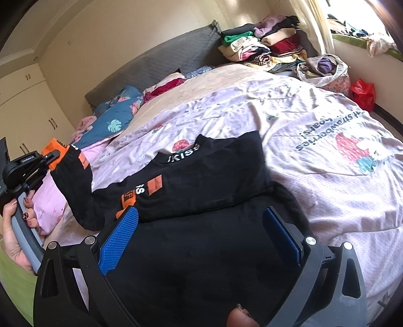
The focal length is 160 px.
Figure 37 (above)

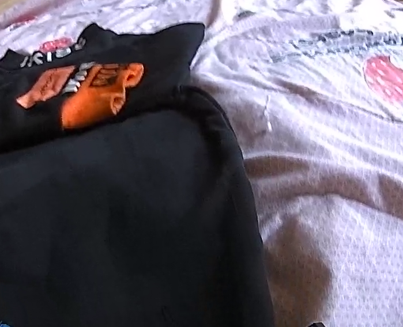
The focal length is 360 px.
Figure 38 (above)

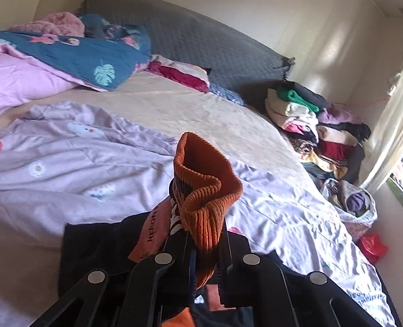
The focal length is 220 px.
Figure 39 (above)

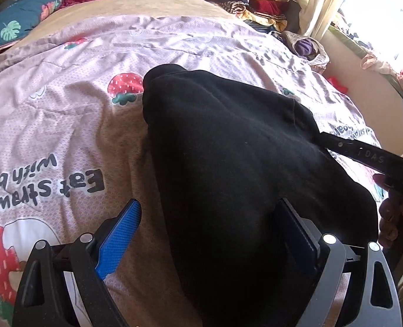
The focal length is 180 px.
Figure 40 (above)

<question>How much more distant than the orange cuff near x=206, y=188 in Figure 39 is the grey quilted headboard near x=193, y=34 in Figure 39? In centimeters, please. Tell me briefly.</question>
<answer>by 155.1 centimetres</answer>
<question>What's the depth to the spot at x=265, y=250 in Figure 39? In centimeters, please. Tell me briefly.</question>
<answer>Roughly 43.0 centimetres from the viewpoint.</answer>
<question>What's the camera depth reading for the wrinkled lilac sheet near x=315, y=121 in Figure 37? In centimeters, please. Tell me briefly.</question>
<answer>29.2 centimetres or so.</answer>
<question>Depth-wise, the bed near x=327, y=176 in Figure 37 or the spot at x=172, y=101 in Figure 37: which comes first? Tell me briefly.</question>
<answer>The bed near x=327, y=176 in Figure 37.</answer>
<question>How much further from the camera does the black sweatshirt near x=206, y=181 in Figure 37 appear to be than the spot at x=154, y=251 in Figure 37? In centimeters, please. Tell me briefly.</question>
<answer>8.1 centimetres, approximately.</answer>
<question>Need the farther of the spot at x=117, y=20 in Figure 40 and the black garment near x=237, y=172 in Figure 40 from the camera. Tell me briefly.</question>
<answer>The spot at x=117, y=20 in Figure 40.</answer>
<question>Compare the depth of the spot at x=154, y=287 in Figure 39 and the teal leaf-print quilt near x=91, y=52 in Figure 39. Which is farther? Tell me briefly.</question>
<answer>The teal leaf-print quilt near x=91, y=52 in Figure 39 is more distant.</answer>
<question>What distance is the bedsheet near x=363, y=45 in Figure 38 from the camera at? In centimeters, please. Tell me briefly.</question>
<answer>Looks like 35.4 centimetres.</answer>
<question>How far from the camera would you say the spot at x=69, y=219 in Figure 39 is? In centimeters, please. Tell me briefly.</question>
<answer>Its depth is about 28.9 centimetres.</answer>
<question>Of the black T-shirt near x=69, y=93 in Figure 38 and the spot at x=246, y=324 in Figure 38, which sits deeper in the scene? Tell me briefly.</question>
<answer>The black T-shirt near x=69, y=93 in Figure 38 is the farther one.</answer>
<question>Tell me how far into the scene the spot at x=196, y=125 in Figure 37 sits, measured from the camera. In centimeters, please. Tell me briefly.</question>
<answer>It's roughly 52.6 centimetres from the lens.</answer>
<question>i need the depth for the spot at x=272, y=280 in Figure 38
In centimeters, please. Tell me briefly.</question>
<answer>Its depth is about 17.0 centimetres.</answer>
